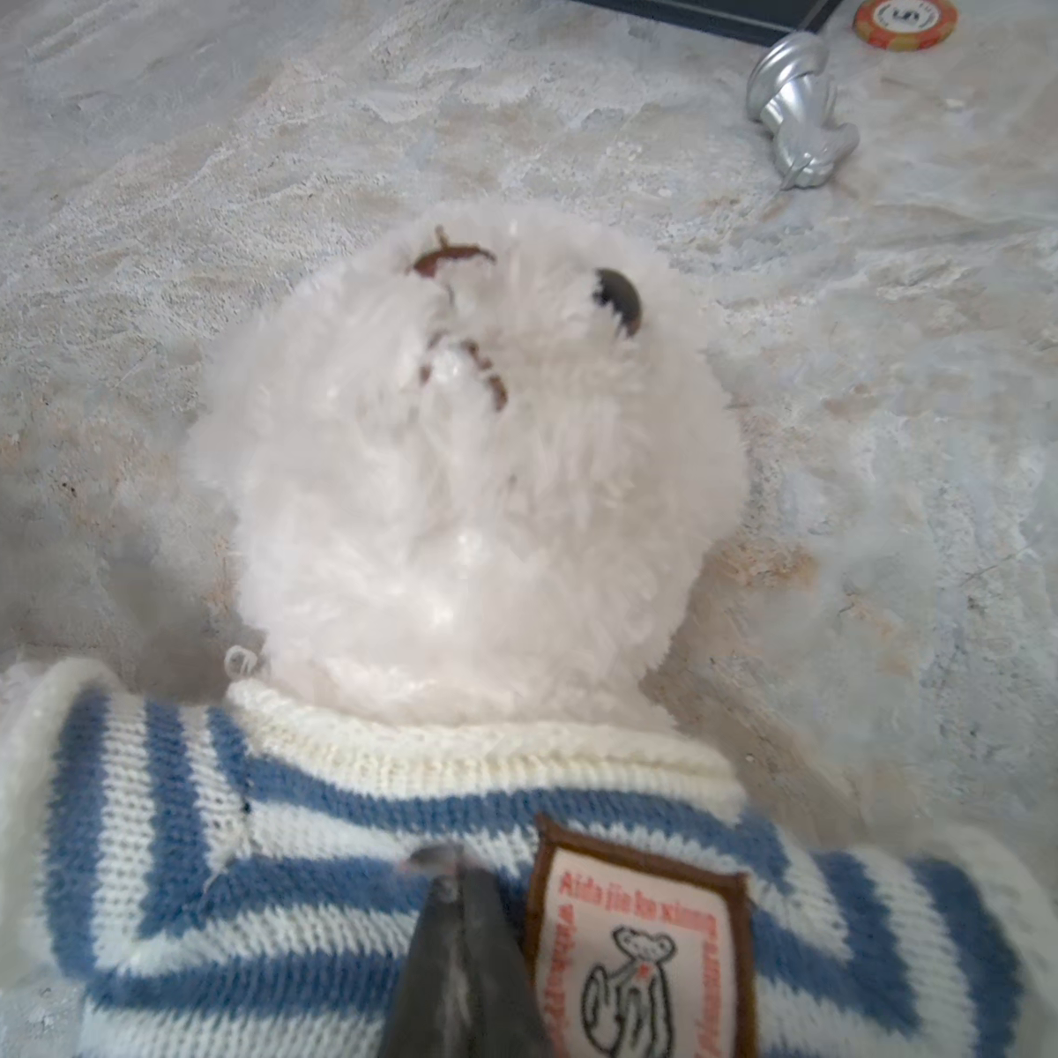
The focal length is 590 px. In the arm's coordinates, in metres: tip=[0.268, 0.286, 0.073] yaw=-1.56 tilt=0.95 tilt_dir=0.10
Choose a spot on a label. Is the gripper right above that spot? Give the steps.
Label: at (638, 944)
Spot straight below the gripper: (476, 906)
Offset right in the picture ~ 0.028 m
Offset up in the picture ~ -0.003 m
Picture right, in the arm's axes = (cos(yaw), sin(yaw)) = (cos(-1.56), sin(-1.56)) = (0.011, -1.000)
Picture up, in the arm's axes = (-sin(yaw), cos(yaw)) = (1.000, 0.011)
Move = offset right * picture right + offset up * picture up = 0.028 * (0.011, -1.000) + (-0.003) * (1.000, 0.011) = (-0.003, -0.028) m
New position = tip + move = (0.268, 0.286) + (-0.003, -0.028) = (0.265, 0.258) m
Distance to move = sqrt((-0.003)**2 + (-0.028)**2) = 0.028 m
Lined up (within 0.02 m)? 0.028 >= 0.02, so no
